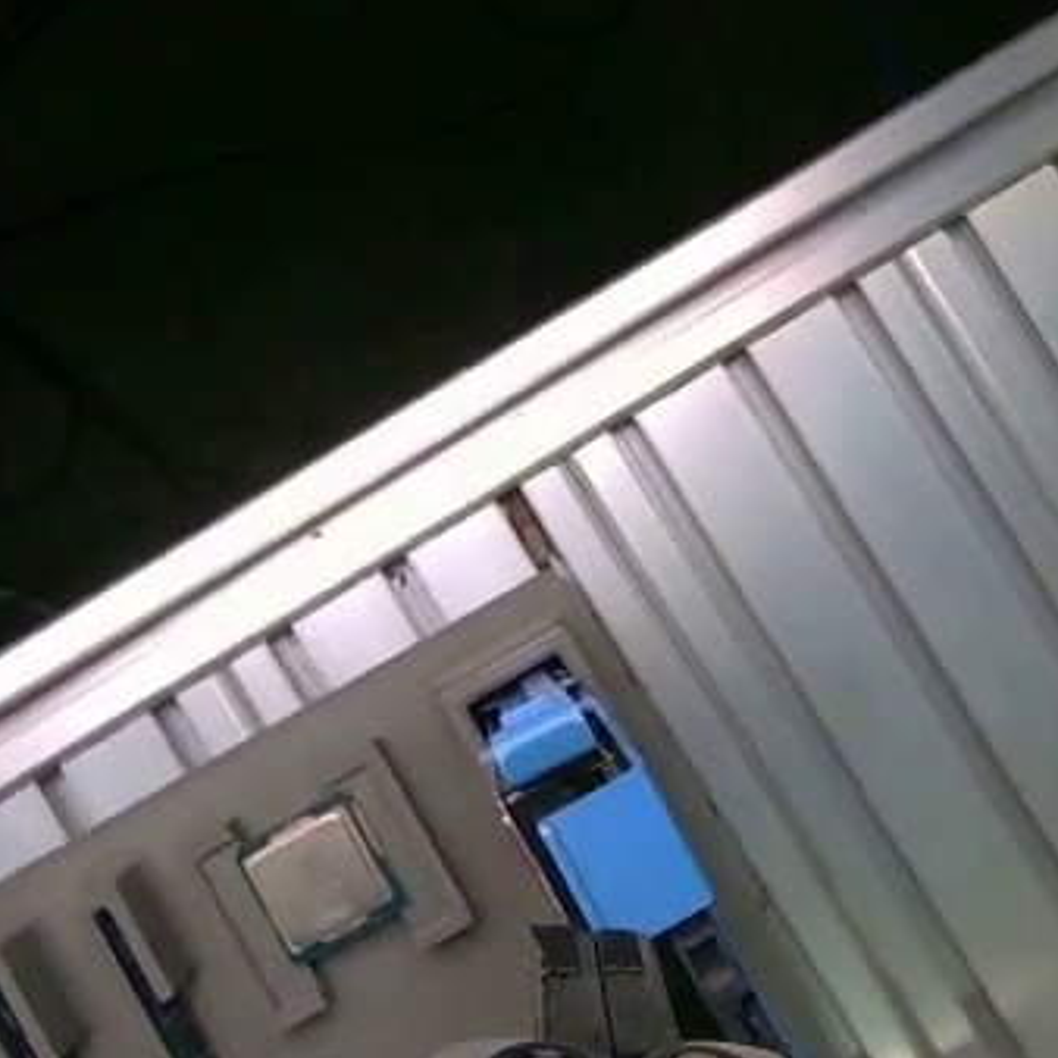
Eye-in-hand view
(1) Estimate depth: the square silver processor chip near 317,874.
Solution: It's roughly 34.2 cm from the lens.
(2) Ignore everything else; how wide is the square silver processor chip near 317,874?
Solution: The square silver processor chip near 317,874: about 3.4 cm.
